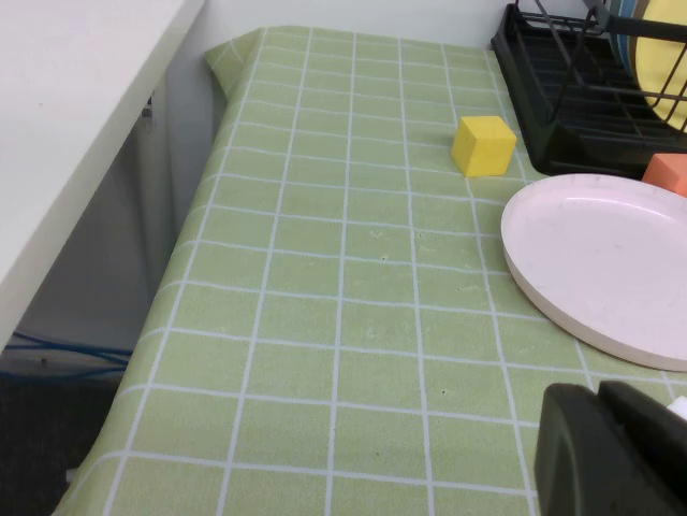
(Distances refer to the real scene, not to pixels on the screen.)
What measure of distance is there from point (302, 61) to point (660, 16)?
13.68 inches

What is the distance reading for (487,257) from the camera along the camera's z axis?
0.46m

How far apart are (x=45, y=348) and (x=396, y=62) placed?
0.98m

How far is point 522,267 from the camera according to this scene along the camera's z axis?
454 mm

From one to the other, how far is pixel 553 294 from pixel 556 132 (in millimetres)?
170

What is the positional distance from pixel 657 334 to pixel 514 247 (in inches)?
4.22

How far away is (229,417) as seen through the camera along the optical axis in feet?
1.11

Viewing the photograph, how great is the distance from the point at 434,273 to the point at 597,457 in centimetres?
35.9

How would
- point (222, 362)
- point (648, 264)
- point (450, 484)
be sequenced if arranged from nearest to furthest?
point (450, 484) → point (222, 362) → point (648, 264)

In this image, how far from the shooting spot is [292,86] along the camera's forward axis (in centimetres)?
65.5

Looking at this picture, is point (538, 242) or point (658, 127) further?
point (658, 127)

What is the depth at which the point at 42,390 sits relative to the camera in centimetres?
142.1

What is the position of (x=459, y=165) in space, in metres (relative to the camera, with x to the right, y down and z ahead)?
(0.102, -0.086, 0.553)

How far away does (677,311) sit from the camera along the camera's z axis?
0.43 metres

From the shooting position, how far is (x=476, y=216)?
0.50 meters

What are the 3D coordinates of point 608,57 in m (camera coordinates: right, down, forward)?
(0.298, -0.231, 0.726)

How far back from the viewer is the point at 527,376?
0.38 meters

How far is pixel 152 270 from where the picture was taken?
3.402 feet

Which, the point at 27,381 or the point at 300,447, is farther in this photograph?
the point at 27,381

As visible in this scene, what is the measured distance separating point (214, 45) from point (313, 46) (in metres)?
0.16

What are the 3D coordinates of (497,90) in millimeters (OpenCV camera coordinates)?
(166, -185, 688)

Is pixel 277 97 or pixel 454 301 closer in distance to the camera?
pixel 454 301

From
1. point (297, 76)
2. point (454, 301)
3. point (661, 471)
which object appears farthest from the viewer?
point (297, 76)
